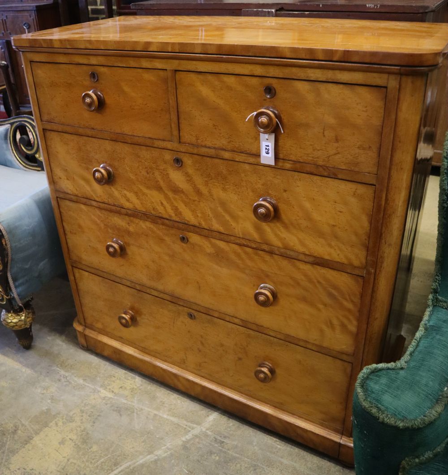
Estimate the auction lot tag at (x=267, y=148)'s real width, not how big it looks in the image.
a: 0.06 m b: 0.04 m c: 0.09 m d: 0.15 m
b
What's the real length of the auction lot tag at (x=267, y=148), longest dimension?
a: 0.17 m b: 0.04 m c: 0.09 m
c
